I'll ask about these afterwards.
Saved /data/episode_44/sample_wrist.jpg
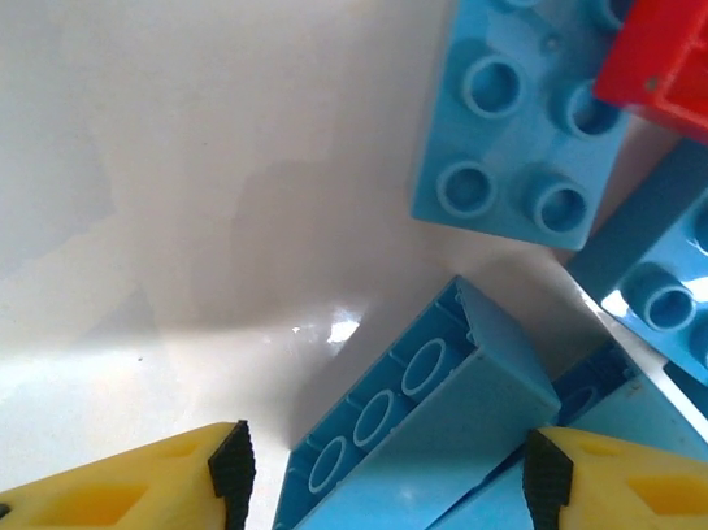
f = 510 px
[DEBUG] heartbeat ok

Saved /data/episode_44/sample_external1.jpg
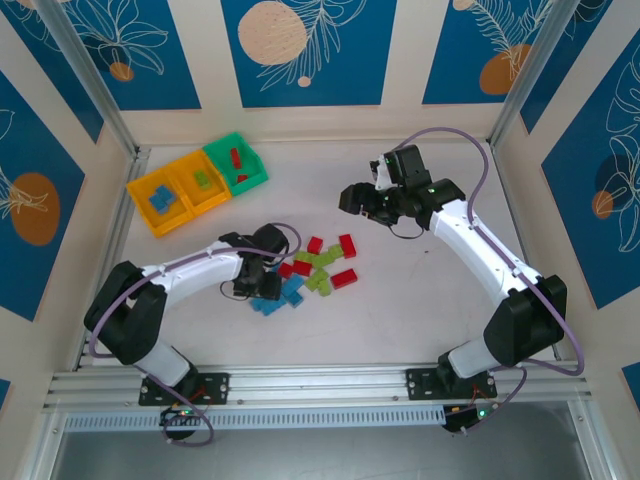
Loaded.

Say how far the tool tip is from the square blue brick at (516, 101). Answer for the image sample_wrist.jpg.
about 6.3 centimeters
